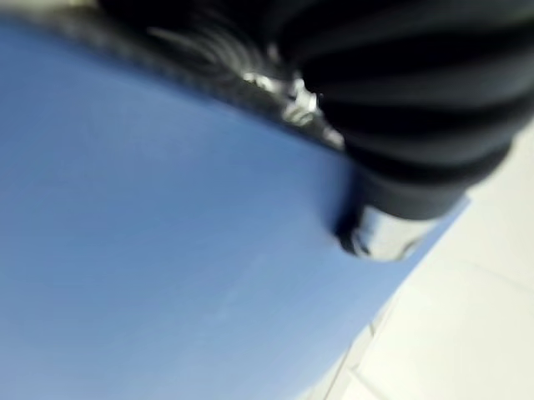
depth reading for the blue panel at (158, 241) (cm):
5.0
